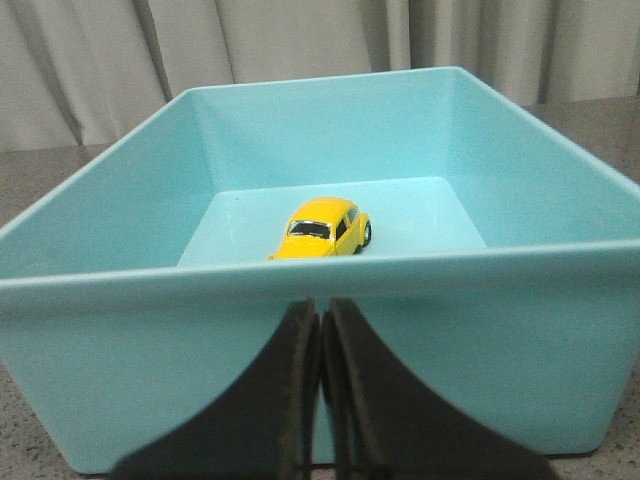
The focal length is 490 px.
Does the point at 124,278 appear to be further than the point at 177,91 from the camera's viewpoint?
No

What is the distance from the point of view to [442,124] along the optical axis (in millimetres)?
428

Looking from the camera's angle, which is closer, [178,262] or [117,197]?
[117,197]

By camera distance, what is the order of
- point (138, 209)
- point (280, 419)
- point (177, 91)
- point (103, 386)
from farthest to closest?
point (177, 91) → point (138, 209) → point (103, 386) → point (280, 419)

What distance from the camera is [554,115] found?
1.977 ft

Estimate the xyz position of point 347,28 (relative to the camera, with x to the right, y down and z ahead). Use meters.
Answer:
(0.033, -0.235, 0.610)

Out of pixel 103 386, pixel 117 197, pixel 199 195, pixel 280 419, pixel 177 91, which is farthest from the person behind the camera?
pixel 177 91

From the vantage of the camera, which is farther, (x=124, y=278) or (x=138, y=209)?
(x=138, y=209)

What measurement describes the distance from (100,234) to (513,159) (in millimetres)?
228

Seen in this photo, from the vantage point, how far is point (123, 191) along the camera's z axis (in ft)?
0.890

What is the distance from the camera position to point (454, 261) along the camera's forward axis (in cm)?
14.3

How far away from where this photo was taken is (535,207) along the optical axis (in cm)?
25.3

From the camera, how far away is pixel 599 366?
0.535ft

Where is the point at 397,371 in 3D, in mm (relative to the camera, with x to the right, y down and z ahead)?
(13, 26, 83)

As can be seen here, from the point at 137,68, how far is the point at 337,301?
1.899 feet

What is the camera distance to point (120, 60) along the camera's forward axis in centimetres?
60.0

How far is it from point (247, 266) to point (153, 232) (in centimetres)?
17.8

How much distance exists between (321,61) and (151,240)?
40.4 centimetres

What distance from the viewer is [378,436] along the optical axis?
0.064 meters

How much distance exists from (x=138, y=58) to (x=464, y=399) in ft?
1.876

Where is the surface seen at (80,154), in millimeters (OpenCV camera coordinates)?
(-301, -79, 619)

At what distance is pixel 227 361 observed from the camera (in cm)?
16.3

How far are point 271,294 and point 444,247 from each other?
8.31 inches
